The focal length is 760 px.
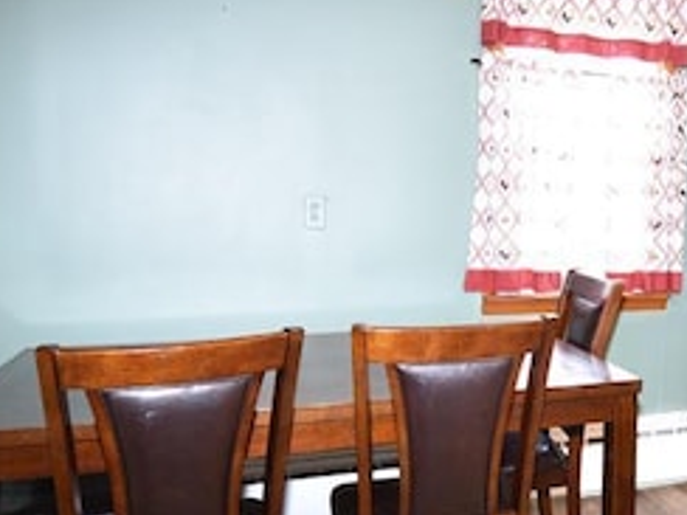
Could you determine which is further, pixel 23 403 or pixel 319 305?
pixel 319 305

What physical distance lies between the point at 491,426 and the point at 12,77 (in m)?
1.98

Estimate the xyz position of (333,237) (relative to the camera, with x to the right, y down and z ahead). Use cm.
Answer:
(-1, -7, 294)

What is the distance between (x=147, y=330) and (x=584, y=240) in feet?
5.45

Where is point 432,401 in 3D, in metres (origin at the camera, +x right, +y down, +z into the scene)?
(0.20, 0.31, 1.64)

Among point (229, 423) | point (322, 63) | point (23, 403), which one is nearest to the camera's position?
point (229, 423)

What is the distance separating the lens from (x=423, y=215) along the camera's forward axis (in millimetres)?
2974

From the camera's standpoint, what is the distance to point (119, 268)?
2.86m

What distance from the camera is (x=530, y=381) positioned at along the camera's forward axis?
5.57 ft

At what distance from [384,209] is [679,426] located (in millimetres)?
1615

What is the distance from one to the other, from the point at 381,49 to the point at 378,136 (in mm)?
321

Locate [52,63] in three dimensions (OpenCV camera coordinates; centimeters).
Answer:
(-89, -63, 278)

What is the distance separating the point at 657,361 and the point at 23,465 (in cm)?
241

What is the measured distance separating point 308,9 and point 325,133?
0.44 meters

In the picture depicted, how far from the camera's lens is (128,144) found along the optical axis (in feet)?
9.29

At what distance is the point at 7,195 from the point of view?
2.81 metres

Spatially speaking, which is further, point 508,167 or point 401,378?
point 508,167

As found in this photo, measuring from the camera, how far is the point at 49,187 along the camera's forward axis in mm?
2820

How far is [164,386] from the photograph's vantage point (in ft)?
5.02

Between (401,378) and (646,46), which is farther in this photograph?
(646,46)

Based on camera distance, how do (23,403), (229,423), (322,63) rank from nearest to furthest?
1. (229,423)
2. (23,403)
3. (322,63)

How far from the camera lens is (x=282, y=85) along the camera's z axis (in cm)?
286

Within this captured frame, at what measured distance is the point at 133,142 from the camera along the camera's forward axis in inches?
111
